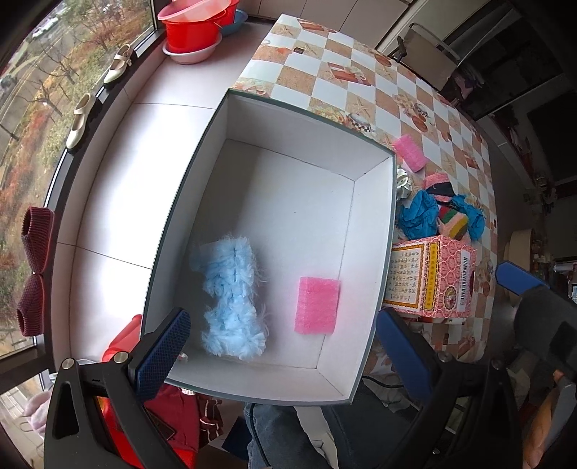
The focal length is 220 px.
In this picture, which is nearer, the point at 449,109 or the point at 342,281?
the point at 342,281

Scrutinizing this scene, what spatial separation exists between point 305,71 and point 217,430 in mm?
899

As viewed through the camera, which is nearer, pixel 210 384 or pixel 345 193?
pixel 210 384

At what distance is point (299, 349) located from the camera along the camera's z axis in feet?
0.860

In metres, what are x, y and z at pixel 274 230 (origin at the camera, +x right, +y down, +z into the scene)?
(-0.010, -0.020, 0.274)

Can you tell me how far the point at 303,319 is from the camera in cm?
24.7

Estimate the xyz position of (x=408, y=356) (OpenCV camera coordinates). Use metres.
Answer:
(0.050, 0.044, 0.071)

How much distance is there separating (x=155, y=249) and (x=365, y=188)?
0.748m

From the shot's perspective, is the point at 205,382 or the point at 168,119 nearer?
the point at 205,382

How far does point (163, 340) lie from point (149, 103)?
45.66 inches

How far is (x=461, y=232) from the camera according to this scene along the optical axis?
0.970 ft

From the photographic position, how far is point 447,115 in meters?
0.418

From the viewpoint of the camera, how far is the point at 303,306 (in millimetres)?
254

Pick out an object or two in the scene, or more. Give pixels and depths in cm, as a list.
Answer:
- pink sponge [317, 305]: 25.4 cm
- white sill [119, 188]: 70.7 cm
- fluffy light-blue duster [232, 295]: 22.1 cm
- red patterned carton [428, 277]: 17.1 cm
- white box [375, 224]: 23.4 cm

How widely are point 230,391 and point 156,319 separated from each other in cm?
9.1

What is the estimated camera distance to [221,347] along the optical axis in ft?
0.674

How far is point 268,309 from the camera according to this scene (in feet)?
0.852

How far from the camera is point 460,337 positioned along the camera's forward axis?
350 mm
